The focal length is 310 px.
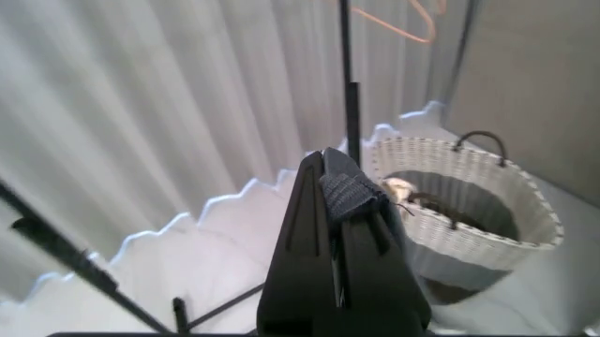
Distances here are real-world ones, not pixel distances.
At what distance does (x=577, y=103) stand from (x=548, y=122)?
12.0 cm

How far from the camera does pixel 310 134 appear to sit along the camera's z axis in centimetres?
155.8

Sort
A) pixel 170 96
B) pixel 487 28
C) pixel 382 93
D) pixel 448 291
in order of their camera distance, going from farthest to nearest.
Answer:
pixel 382 93 → pixel 487 28 → pixel 170 96 → pixel 448 291

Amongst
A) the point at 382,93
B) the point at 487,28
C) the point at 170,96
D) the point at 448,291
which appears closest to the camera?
the point at 448,291

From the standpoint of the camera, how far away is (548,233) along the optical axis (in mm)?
706

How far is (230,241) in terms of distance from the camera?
135.7cm

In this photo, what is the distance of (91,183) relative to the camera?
1.210 meters

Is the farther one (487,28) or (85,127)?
(487,28)

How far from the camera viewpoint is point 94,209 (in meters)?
1.276

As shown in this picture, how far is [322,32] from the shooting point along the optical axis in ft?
4.140

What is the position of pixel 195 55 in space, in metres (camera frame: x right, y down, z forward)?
(-0.380, -0.424, 1.101)

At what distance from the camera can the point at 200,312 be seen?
3.753 ft

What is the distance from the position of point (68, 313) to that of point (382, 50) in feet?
5.833

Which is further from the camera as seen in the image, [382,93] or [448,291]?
[382,93]

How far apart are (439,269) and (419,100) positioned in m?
1.212

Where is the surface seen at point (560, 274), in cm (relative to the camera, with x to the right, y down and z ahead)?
(90.3, 35.8, 104.8)

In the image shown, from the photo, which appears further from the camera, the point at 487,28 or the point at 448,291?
the point at 487,28

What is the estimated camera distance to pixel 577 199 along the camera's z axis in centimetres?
124.1

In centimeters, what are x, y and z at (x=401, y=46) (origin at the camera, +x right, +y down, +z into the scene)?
(50.2, -61.6, 148.2)

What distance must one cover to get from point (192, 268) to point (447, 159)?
3.544 ft

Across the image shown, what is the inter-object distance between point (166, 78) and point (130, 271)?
0.853 metres

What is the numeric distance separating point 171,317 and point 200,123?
768 mm

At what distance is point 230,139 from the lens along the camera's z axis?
1363mm
